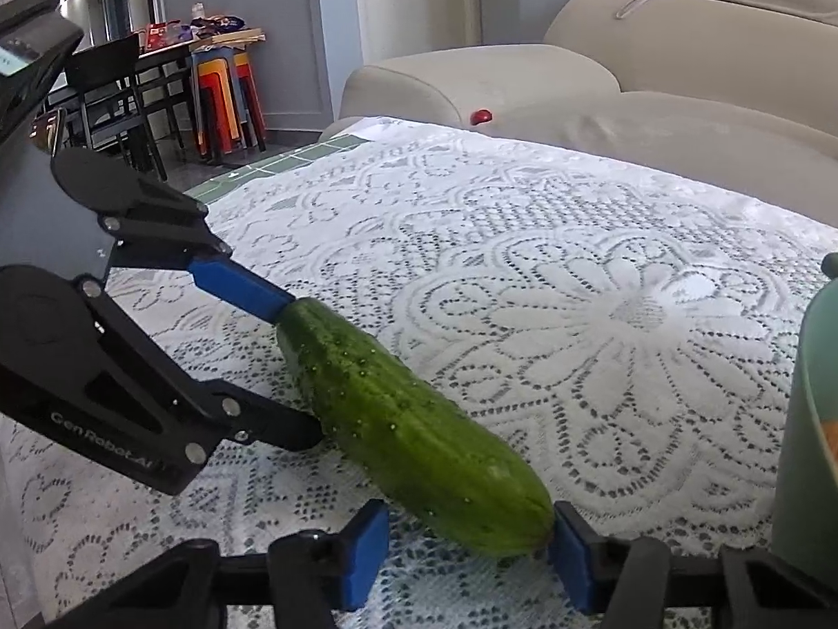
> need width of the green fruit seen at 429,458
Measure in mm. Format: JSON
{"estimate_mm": 32}
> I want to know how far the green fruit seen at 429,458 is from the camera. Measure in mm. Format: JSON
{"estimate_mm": 134}
